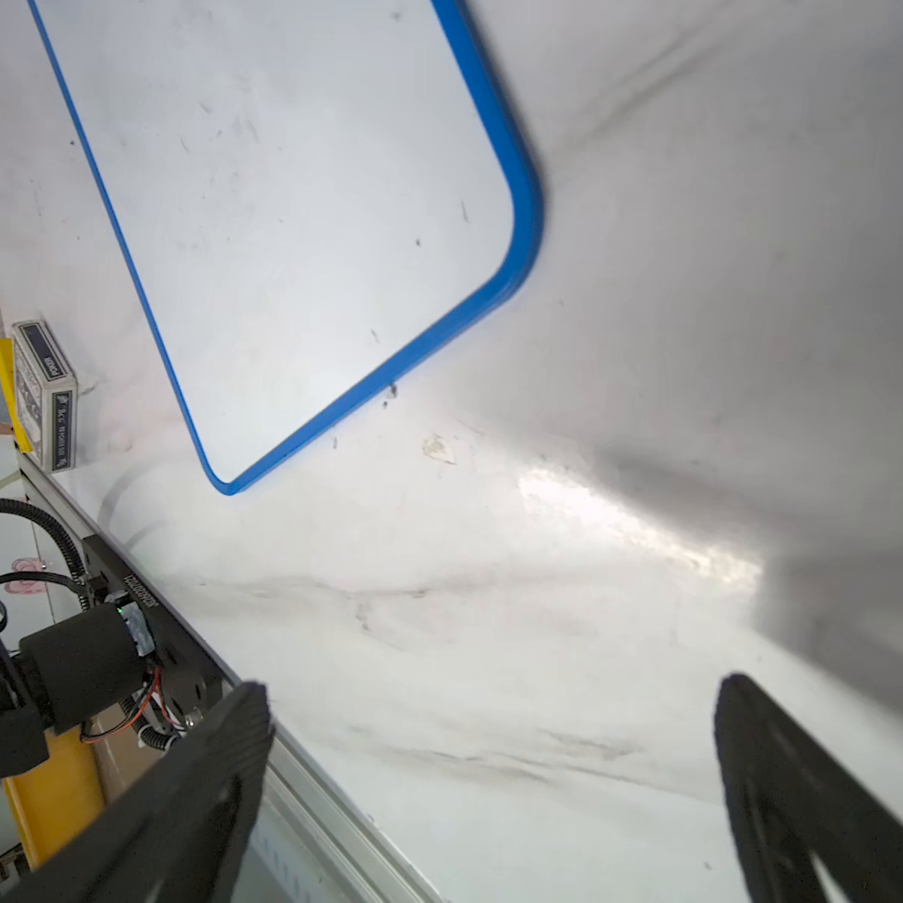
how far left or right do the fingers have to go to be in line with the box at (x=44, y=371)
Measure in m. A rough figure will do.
0.31 m left.
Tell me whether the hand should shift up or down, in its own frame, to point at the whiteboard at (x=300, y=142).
Up.
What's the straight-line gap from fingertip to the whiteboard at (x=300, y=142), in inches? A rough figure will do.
~6 in.
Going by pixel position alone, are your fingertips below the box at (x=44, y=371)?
Yes.
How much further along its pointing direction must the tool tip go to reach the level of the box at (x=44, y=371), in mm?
~267 mm.
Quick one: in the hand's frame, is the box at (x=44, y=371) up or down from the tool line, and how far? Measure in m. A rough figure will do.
0.03 m down.
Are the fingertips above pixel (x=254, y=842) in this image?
Yes.
